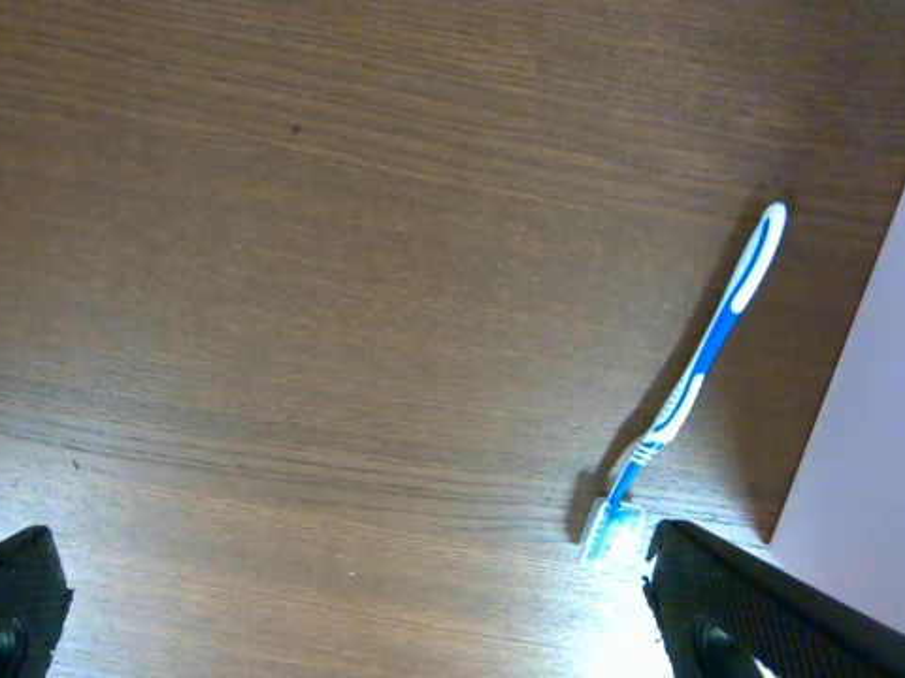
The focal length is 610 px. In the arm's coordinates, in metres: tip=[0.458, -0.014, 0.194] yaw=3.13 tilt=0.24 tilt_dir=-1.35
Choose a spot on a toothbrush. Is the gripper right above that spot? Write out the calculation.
Toothbrush: pixel (615, 526)
Going straight down, the gripper lands at: (386, 318)
Offset right in the picture ≈ 0.114 m
Offset up in the picture ≈ -0.101 m
Picture right, in the arm's axes = (cos(yaw), sin(yaw)) = (cos(3.13), sin(3.13)) = (-1.000, 0.012)
Picture up, in the arm's axes = (-sin(yaw), cos(yaw)) = (-0.012, -1.000)
Move = offset right × picture right + offset up × picture up = 0.114 × (-1.000, 0.012) + (-0.101) × (-0.012, -1.000) = (-0.113, 0.102) m
Target = tip + move = (0.458, -0.014) + (-0.113, 0.102) = (0.345, 0.088) m
Distance to move = √((-0.113)² + 0.102²) = 0.152 m
Lined up (within 0.02 m)? 0.152 ≥ 0.02, so no
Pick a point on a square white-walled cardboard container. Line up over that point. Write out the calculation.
Square white-walled cardboard container: pixel (872, 528)
Going straight down, the gripper lands at: (386, 318)
Offset right in the picture ≈ 0.194 m
Offset up in the picture ≈ -0.069 m
Picture right, in the arm's axes = (cos(yaw), sin(yaw)) = (cos(3.13), sin(3.13)) = (-1.000, 0.012)
Picture up, in the arm's axes = (-sin(yaw), cos(yaw)) = (-0.012, -1.000)
Move = offset right × picture right + offset up × picture up = 0.194 × (-1.000, 0.012) + (-0.069) × (-0.012, -1.000) = (-0.193, 0.071) m
Target = tip + move = (0.458, -0.014) + (-0.193, 0.071) = (0.265, 0.057) m
Distance to move = √((-0.193)² + 0.071²) = 0.206 m
Lined up before the move (within 0.02 m)? 0.206 ≥ 0.02, so no
